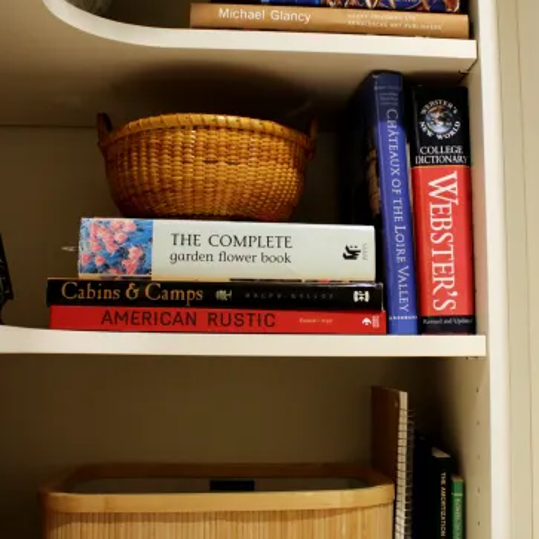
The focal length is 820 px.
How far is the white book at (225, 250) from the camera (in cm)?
88.0
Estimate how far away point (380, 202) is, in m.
0.916
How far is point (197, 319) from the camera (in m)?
0.860
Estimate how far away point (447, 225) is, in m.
0.912
